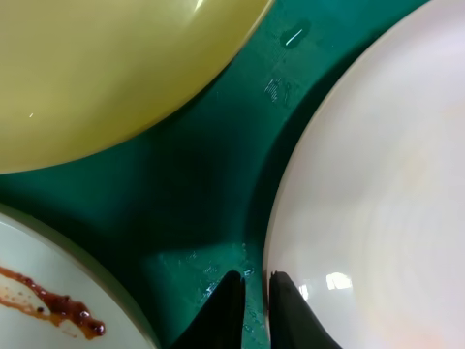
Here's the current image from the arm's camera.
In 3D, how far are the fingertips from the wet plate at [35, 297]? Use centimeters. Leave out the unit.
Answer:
7.5
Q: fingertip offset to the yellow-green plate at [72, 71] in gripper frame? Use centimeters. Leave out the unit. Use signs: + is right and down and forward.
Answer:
(-5.6, -5.9, +3.0)
